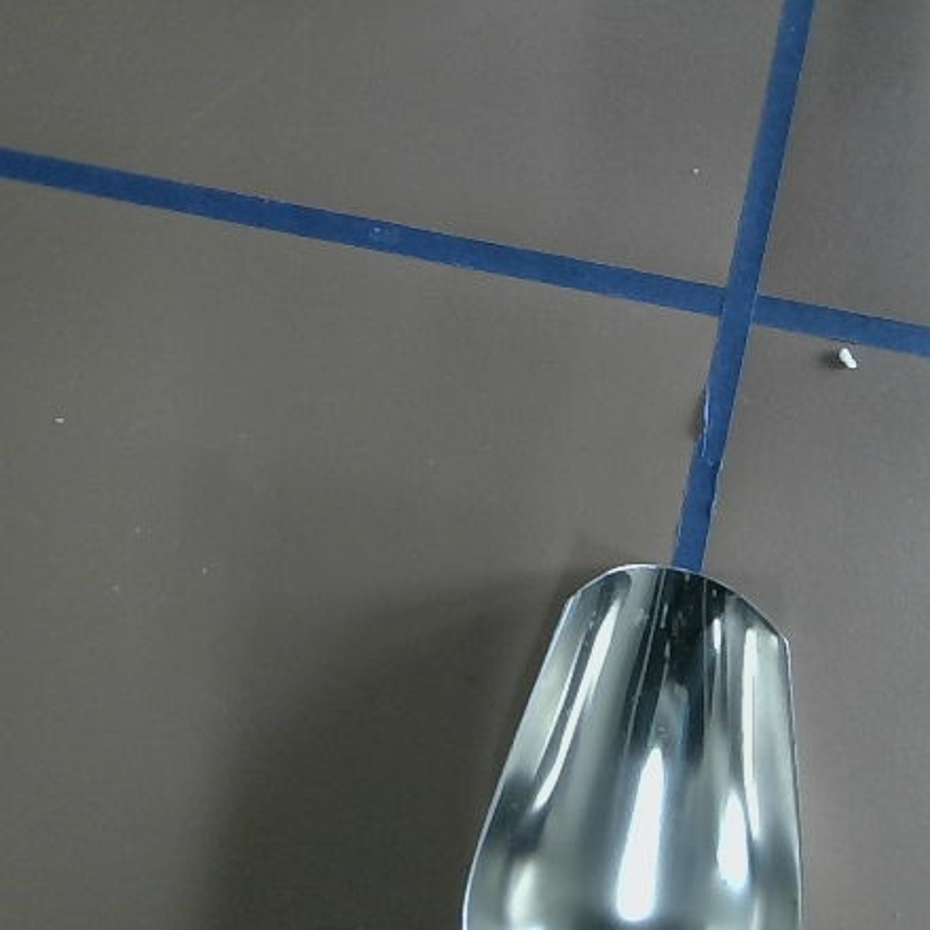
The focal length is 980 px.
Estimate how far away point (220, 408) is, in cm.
32.5
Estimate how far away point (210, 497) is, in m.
0.324
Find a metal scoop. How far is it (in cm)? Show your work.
Pixel: (643, 812)
Edges: (512, 747), (793, 747)
Apparent size = 793 - 512 = 281 px
Actual size: about 8.8 cm
Distance = focal length * actual size / apparent size = 980 * 8.8 / 281 = 30.7 cm
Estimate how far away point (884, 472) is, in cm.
32.1
